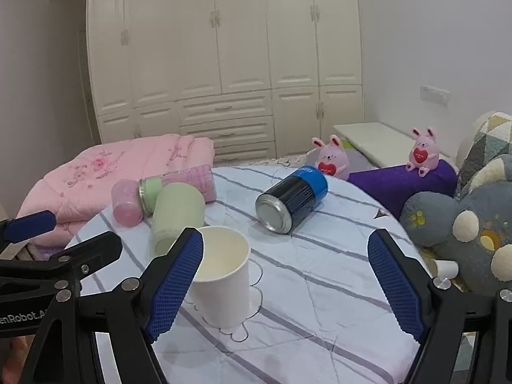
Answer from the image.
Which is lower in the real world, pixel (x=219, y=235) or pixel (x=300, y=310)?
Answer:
pixel (x=300, y=310)
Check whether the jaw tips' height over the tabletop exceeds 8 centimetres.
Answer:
yes
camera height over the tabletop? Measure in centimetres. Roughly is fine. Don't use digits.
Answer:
twenty-two centimetres
